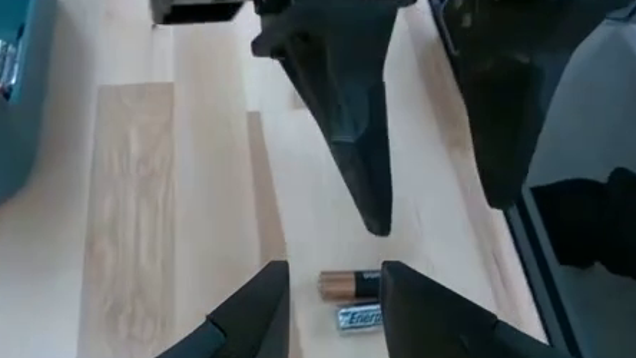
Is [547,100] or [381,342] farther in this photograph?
[381,342]

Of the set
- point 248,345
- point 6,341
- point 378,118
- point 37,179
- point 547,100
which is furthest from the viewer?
point 37,179

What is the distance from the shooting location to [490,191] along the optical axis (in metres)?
0.182

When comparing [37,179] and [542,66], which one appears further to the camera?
[37,179]

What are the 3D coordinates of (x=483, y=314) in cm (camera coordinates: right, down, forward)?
(2.8, 2.3, 7.8)

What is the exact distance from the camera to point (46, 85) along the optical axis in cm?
27.4

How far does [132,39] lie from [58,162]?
0.100 meters

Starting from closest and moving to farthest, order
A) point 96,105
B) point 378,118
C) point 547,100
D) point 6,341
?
point 378,118
point 547,100
point 6,341
point 96,105

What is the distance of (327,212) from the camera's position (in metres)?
0.263

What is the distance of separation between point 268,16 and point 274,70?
0.166 meters

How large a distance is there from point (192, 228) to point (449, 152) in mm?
162

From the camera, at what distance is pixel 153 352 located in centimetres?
21.3

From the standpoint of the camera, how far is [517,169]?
173mm

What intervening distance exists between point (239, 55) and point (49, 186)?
0.144m

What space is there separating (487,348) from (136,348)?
0.193 meters

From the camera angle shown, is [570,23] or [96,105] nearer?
[570,23]

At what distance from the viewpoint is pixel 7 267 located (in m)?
0.223

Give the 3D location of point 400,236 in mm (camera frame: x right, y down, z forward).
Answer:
(46, 33, 261)

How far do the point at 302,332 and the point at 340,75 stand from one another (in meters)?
0.140

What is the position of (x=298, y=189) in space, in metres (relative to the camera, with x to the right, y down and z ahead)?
(-0.011, 0.006, 0.267)

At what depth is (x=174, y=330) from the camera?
22.0cm

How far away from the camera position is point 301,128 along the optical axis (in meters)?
0.288

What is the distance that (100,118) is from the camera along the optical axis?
273 millimetres
